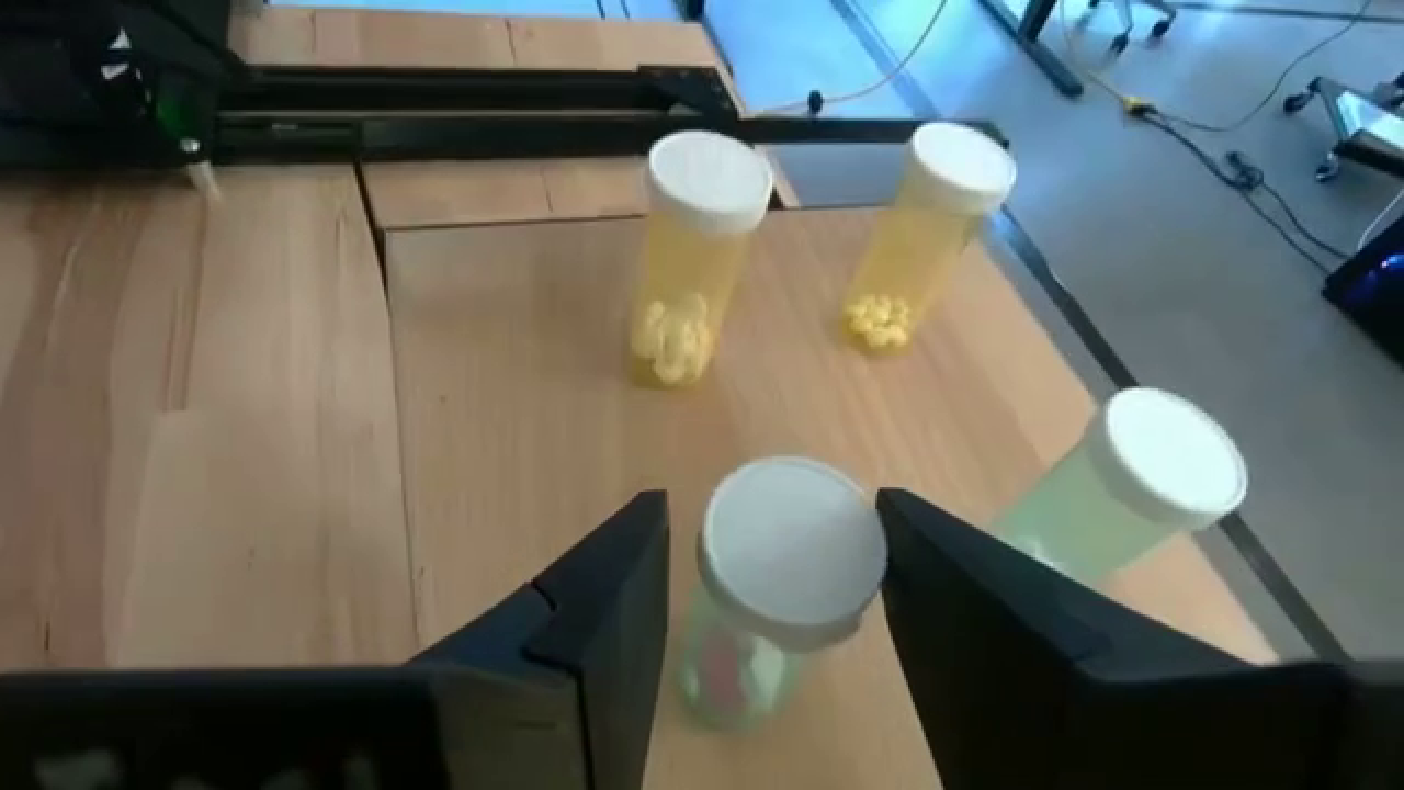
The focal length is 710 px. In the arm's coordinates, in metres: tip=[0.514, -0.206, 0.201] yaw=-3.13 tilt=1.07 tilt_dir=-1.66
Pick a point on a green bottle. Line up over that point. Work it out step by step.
Green bottle: pixel (768, 589)
Where the gripper would land: (785, 516)
Gap right in the picture ≈ -0.005 m
Gap up in the picture ≈ -0.016 m
Picture right, in the arm's axes = (cos(yaw), sin(yaw)) = (cos(-3.13), sin(-3.13)) = (-1.000, -0.012)
Picture up, in the arm's axes = (-sin(yaw), cos(yaw)) = (0.012, -1.000)
Move = gap right · picture right + gap up · picture up = -0.005 · (-1.000, -0.012) + (-0.016) · (0.012, -1.000) = (0.005, 0.016) m
Target = tip + move = (0.514, -0.206) + (0.005, 0.016) = (0.519, -0.190) m
Distance to move = √(0.005² + 0.016²) = 0.017 m
Lined up already (within 0.02 m)? 0.017 < 0.02, so yes
